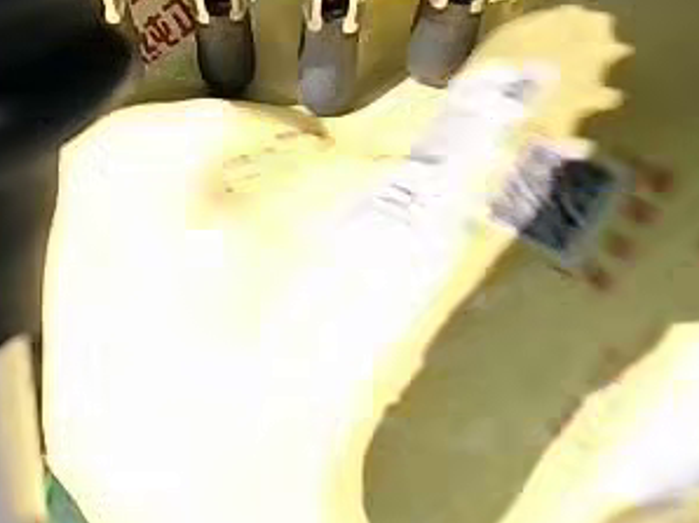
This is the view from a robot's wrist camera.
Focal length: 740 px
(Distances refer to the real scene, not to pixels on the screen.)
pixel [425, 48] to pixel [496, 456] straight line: 8.7 cm.
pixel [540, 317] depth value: 12.2 cm.
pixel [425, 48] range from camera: 16.2 cm.
